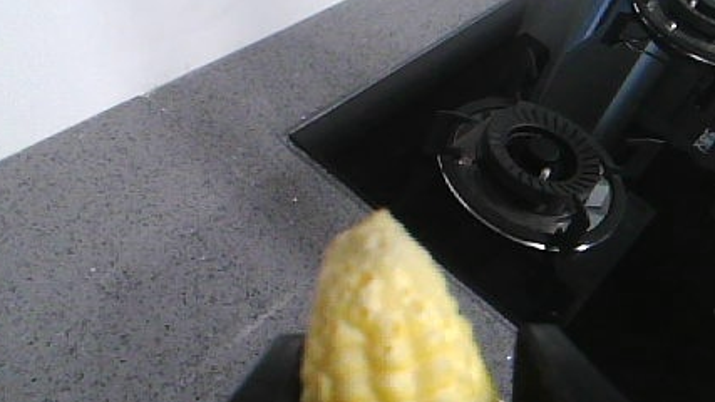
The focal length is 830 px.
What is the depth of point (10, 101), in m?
0.564
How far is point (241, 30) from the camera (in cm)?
73.6
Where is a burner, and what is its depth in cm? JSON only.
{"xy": [534, 178], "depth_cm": 69.5}
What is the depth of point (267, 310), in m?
0.573
